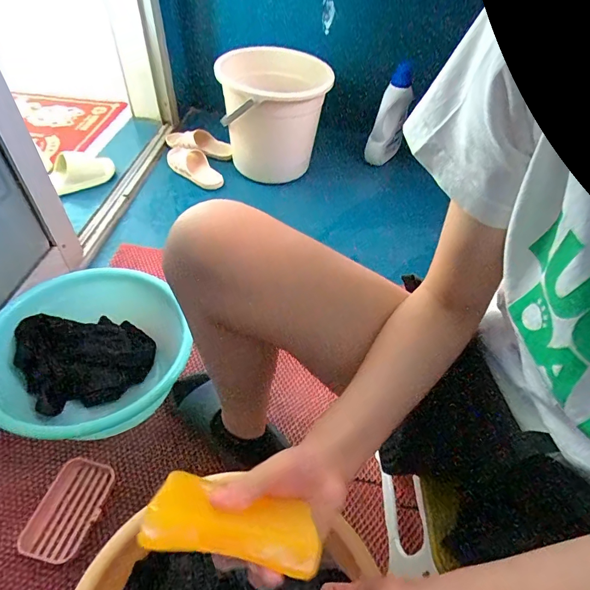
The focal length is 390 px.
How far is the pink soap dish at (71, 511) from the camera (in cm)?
59.5
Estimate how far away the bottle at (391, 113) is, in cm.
123.0
